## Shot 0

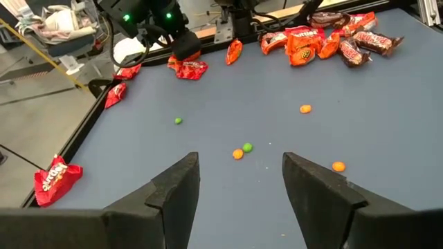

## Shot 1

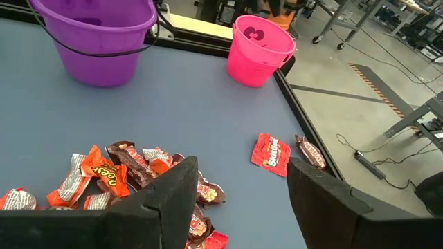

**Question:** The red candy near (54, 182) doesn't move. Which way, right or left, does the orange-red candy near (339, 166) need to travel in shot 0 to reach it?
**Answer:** left

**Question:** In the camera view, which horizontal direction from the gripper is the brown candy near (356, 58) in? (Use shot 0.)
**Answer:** right

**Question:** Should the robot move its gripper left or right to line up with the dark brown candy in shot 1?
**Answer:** right

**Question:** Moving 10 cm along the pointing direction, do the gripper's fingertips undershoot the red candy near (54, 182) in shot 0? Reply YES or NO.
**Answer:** YES

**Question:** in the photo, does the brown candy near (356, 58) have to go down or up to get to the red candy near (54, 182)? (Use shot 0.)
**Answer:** down

